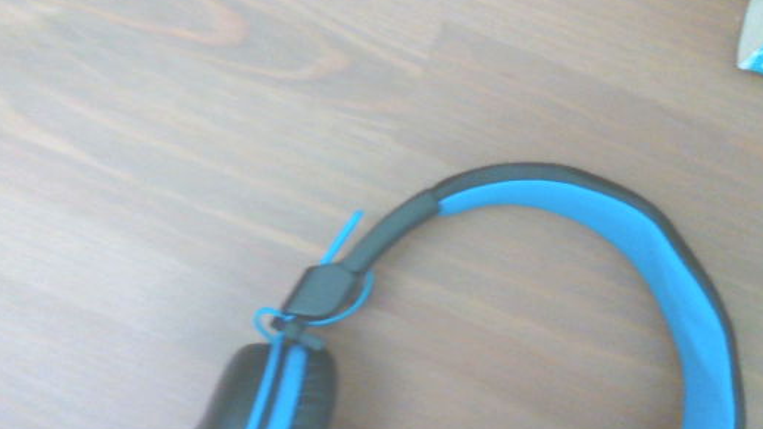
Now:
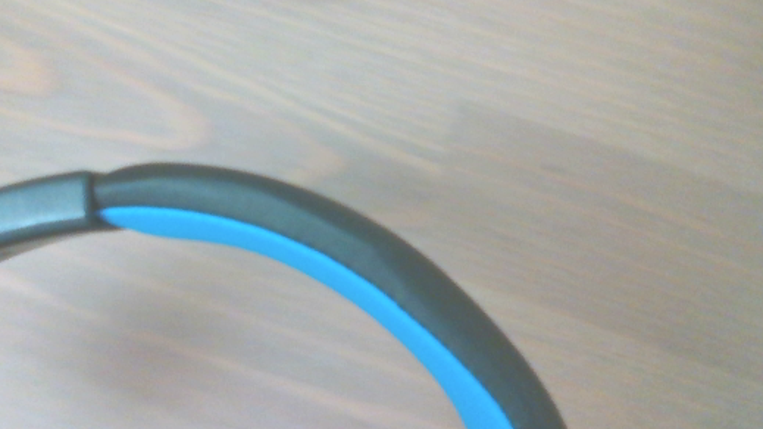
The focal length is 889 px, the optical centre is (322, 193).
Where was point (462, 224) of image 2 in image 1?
[429, 114]
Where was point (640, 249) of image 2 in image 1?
[562, 138]
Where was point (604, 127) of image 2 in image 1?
[541, 44]
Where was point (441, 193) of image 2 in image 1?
[415, 89]
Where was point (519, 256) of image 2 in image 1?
[472, 141]
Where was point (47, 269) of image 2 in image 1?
[87, 138]
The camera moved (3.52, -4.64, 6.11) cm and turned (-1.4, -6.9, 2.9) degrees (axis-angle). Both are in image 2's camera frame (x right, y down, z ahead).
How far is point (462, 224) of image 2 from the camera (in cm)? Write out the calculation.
Same point in image 1: (429, 114)
Lens distortion: small
With the camera's turn undone = (429, 114) rotated by (1.4, 6.9, -2.9) degrees = (535, 82)
Shift in y = 82 - 224 = -142 px
Pixels from centre = 82 - 193 = -111 px
Depth = (focal length * move down - pixels from centre * move ahead) / shift = (889 * (-4.64) - (-111) * 6.11) / (-142) = (-4124.96 - (-678.21)) / (-142) = -3446.75 / (-142) = 24.3 cm
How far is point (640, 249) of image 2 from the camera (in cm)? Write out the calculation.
Same point in image 1: (562, 138)
Lens distortion: small
With the camera's turn undone = (562, 138) rotated by (1.4, 6.9, -2.9) degrees = (678, 98)
Shift in y = 98 - 249 = -151 px
Pixels from centre = 98 - 193 = -95 px
Depth = (focal length * move down - pixels from centre * move ahead) / shift = (889 * (-4.64) - (-95) * 6.11) / (-151) = (-4124.96 - (-580.45)) / (-151) = -3544.51 / (-151) = 23.5 cm
